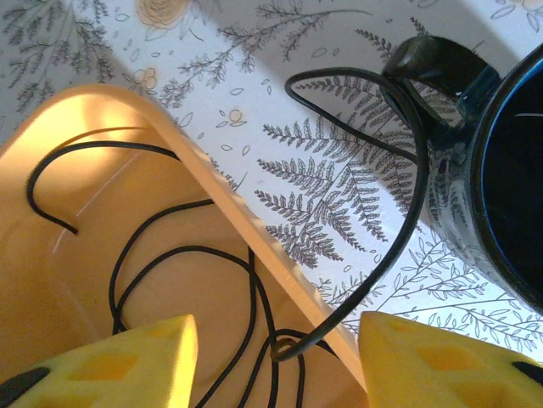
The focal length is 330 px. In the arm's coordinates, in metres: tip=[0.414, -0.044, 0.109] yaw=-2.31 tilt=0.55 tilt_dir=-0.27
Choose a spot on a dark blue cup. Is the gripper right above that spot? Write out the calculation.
Dark blue cup: pixel (509, 170)
Where the gripper would land: (296, 305)
Gap right in the picture ≈ 0.090 m
Gap up in the picture ≈ 0.051 m
Picture right, in the arm's axes = (cos(yaw), sin(yaw)) = (cos(-2.31), sin(-2.31)) = (-0.674, -0.739)
Picture up, in the arm's axes = (-sin(yaw), cos(yaw)) = (0.739, -0.674)
Move = gap right × picture right + gap up × picture up = 0.090 × (-0.674, -0.739) + 0.051 × (0.739, -0.674) = (-0.023, -0.101) m
Target = tip + move = (0.414, -0.044) + (-0.023, -0.101) = (0.391, -0.145) m
Length of the move = √((-0.023)² + (-0.101)²) = 0.104 m
Lined up (within 0.02 m)? 0.104 ≥ 0.02, so no
